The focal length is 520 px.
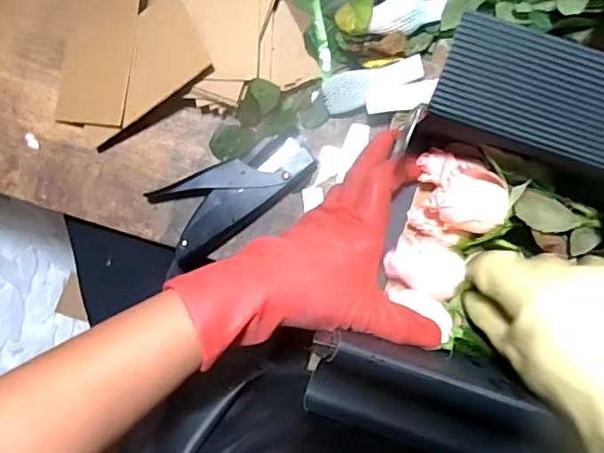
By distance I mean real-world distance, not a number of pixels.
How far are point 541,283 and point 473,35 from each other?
0.464ft

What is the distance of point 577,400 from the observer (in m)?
0.27

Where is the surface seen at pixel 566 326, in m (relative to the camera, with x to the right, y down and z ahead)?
(0.138, 0.052, 0.273)

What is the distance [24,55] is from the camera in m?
0.48

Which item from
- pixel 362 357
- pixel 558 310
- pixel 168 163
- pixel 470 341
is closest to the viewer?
pixel 558 310

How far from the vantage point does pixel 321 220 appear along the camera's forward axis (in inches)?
14.26

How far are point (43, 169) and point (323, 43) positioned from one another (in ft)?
0.92

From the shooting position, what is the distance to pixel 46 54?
0.48 meters

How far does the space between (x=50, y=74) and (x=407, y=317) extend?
384mm

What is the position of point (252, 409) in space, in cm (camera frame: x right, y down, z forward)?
(-4.0, 14.8, 42.3)

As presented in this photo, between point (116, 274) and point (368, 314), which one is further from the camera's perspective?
point (116, 274)

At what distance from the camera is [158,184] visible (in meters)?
0.48

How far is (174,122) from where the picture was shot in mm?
481

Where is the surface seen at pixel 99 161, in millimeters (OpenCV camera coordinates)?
(-187, -60, 481)

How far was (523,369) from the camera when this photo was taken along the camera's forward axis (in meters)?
0.30

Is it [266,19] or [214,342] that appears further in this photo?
[266,19]

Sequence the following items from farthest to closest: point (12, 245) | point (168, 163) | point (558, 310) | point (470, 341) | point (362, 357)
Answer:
point (12, 245), point (168, 163), point (470, 341), point (362, 357), point (558, 310)

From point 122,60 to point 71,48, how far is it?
0.184 ft

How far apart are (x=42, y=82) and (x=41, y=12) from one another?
0.06 metres

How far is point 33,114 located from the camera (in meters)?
0.48

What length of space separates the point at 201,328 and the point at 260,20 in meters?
0.27

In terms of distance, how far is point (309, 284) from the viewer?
0.33 meters

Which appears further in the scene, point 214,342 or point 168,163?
point 168,163
